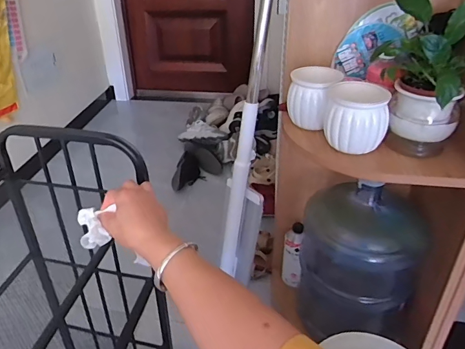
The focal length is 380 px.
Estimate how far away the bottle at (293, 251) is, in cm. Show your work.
Edges: (295, 222), (291, 287)
Real size ≈ 19.0 cm
Size in pixels = √((295 − 291)² + (287 − 222)²) = 65 px
Distance from the camera = focal length × real size / size in pixels = 380 × 19.0 / 65 = 111.1 cm
